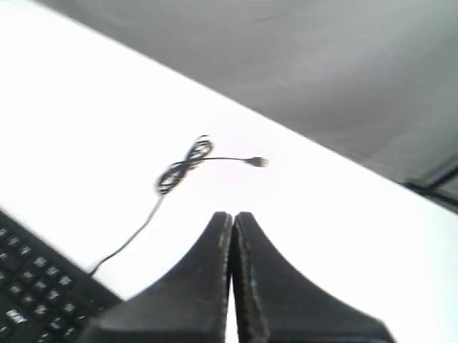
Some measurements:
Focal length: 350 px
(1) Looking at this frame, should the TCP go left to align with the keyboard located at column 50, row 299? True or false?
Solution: True
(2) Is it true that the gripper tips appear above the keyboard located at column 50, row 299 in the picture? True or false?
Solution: True
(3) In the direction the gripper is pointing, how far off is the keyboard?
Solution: Roughly 219 mm
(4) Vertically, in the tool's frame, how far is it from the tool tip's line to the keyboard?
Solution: Down by 215 mm
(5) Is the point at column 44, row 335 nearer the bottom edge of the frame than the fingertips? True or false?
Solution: True
